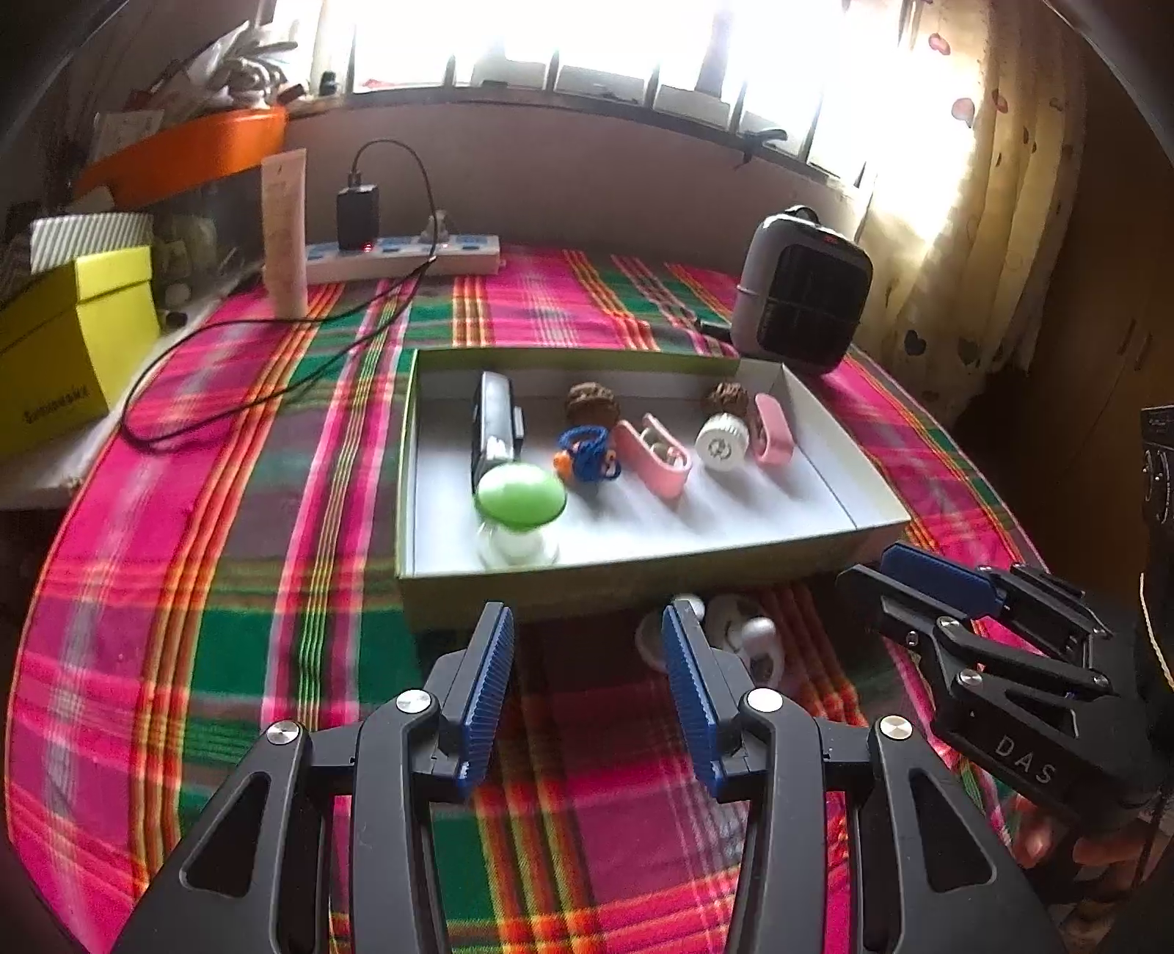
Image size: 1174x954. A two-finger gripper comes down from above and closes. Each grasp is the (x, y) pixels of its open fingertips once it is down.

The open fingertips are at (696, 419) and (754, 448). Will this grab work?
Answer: No

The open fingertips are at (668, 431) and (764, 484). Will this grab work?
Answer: Yes

